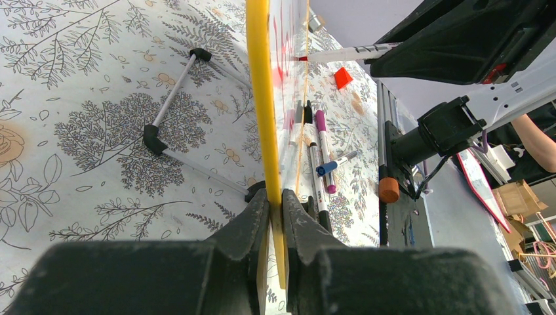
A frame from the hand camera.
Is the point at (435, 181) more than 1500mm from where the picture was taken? Nope.
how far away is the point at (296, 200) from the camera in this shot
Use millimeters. 122mm.
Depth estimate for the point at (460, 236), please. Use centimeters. 58.4cm.
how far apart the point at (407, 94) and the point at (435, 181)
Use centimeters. 28.5cm.
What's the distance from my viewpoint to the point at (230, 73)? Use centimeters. 34.3cm.
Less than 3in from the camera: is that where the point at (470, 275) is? Yep.
